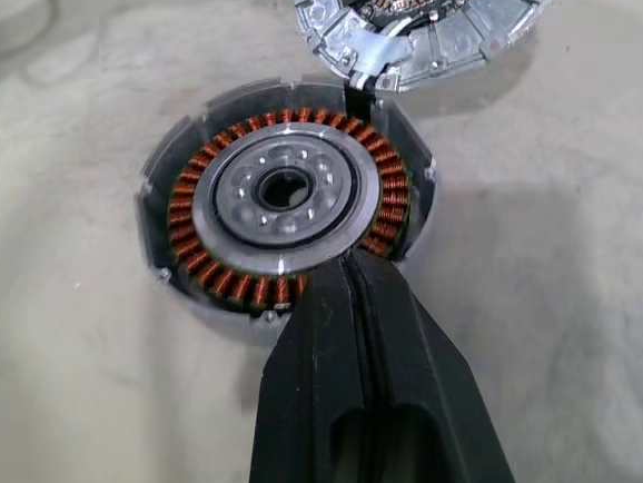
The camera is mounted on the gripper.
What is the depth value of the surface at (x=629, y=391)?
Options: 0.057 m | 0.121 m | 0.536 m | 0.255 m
0.121 m
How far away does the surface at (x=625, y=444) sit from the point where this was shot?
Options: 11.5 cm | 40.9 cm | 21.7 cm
11.5 cm
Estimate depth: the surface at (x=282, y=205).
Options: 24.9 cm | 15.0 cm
15.0 cm
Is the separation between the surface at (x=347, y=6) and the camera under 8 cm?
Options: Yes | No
No
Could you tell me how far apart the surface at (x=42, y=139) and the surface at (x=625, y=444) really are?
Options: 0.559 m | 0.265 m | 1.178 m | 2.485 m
0.265 m
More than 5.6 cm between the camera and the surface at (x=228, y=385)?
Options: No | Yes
Yes
